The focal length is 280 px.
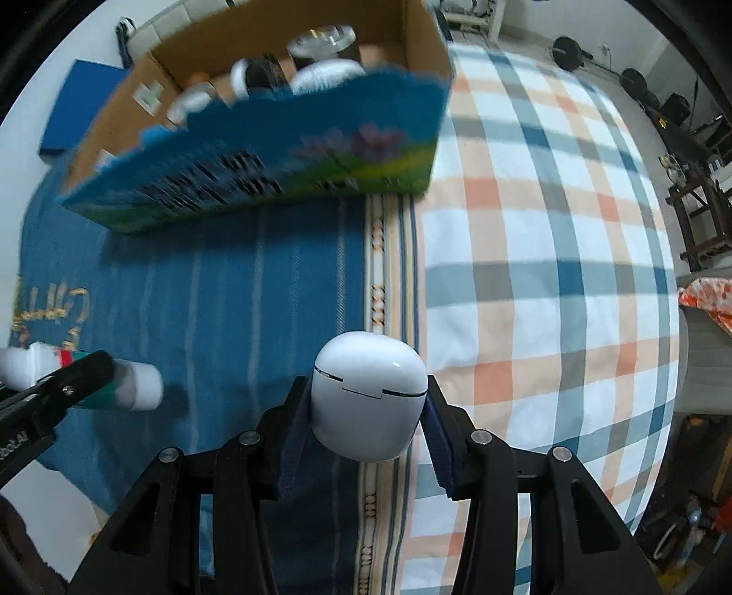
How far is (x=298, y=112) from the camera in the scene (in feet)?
0.39

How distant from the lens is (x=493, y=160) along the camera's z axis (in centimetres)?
21.3

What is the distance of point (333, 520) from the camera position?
0.632 ft

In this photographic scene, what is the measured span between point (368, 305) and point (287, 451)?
147 millimetres

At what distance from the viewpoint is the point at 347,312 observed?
212 mm

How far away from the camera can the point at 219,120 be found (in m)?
0.11

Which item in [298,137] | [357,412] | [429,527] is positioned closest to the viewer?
[357,412]

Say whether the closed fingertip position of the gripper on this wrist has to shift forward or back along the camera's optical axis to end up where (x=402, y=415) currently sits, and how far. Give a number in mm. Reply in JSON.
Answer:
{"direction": "back", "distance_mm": 33}

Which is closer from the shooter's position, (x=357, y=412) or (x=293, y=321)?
(x=357, y=412)

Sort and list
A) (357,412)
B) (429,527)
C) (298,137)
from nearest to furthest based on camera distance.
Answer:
1. (357,412)
2. (298,137)
3. (429,527)

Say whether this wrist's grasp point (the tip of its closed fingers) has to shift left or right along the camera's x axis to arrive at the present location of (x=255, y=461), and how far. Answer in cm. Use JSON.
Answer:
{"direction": "left", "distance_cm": 3.1}

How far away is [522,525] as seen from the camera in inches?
6.67

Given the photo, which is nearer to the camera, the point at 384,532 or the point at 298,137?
the point at 298,137

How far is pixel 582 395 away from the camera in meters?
0.18

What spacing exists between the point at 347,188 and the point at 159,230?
0.22m

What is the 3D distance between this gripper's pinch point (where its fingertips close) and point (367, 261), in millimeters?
113

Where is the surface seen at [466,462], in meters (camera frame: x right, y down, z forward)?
(0.028, 0.042, 0.066)

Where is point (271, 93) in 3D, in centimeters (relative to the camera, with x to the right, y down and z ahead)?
(-4.5, -10.6, 10.2)

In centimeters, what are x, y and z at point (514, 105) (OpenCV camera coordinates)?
(16.7, -22.8, 21.8)

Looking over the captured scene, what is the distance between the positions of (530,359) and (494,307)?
0.171 feet

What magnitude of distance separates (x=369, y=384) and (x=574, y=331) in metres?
0.20

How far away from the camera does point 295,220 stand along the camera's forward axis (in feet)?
0.73

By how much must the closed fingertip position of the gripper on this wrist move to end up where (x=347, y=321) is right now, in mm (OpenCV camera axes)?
(-13, -28, 82)

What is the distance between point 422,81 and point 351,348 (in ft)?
0.41

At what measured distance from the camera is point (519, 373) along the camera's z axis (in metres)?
0.19

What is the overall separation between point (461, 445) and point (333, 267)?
0.559ft

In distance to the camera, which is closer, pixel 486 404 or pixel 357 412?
pixel 357 412
